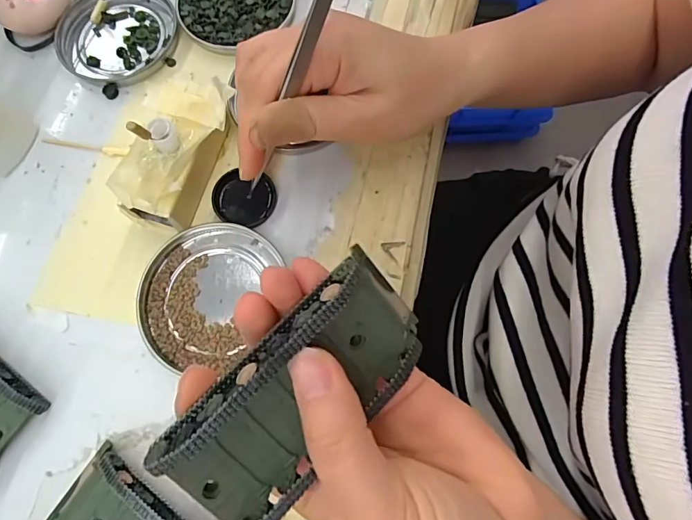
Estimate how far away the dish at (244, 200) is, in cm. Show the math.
Edge pixels: (211, 199), (277, 199)
Physical size ≈ 3.8 cm
Apparent size = 277 - 211 = 66 px
Focal length ≈ 440 px
Depth = focal length · physical size / apparent size = 440 · 3.8 / 66 = 25.3 cm
